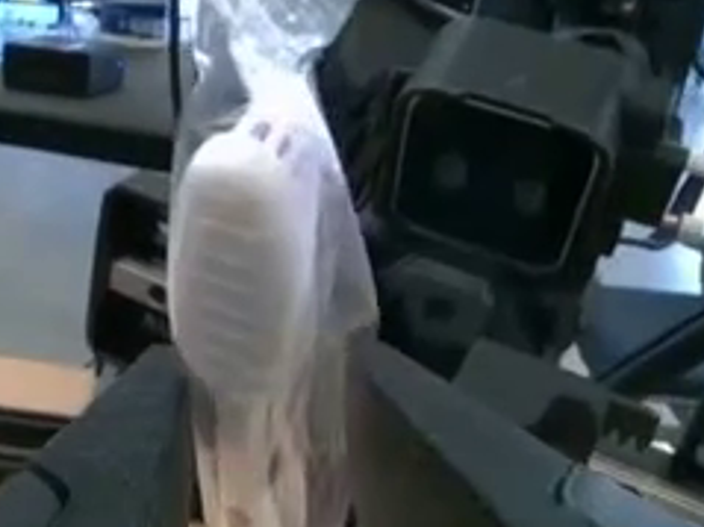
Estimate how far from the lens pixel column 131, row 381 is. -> 9.2 centimetres
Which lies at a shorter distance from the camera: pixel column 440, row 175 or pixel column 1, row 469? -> Pixel column 440, row 175
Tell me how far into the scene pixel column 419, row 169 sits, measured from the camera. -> 23.4 centimetres
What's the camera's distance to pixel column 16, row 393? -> 68.7 centimetres
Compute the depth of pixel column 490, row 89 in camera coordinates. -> 22.3 centimetres
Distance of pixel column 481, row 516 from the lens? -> 7.2 centimetres
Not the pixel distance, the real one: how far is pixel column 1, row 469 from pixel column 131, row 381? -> 53.9 centimetres
